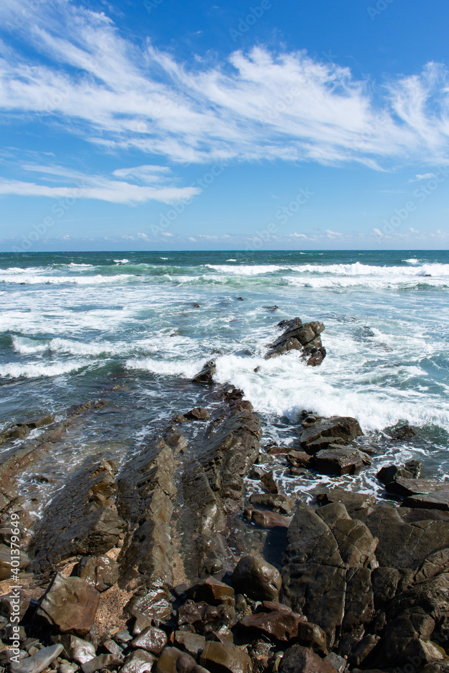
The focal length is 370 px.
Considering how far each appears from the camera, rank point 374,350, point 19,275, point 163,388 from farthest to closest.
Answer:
point 19,275
point 374,350
point 163,388

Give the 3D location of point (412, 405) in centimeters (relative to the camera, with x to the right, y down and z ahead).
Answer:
(456, 167, 898)

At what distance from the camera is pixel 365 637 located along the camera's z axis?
3.55 metres

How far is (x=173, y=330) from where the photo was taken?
16.8 meters

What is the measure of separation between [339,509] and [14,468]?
18.0 feet

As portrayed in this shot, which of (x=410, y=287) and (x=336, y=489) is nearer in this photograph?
(x=336, y=489)

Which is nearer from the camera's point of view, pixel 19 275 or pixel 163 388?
pixel 163 388

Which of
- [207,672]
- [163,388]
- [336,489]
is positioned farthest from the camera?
[163,388]

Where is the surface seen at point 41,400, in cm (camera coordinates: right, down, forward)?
(-477, 167, 964)

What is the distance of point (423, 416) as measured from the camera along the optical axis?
8.63 m

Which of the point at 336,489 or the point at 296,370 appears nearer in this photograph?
the point at 336,489

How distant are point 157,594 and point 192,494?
194 centimetres

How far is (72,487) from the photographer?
5.95 metres

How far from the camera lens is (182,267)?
5306cm

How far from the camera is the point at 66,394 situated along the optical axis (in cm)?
1011

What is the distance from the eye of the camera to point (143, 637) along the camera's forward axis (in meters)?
3.53

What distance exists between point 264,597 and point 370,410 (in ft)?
18.9

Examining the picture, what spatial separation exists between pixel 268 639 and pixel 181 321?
51.6 feet

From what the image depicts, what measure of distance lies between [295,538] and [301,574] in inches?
19.7

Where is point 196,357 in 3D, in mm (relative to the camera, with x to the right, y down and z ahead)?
(-968, 720, 12977)

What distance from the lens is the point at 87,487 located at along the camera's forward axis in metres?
5.78

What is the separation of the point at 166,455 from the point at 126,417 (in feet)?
8.10

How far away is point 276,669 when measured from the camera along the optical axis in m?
3.31
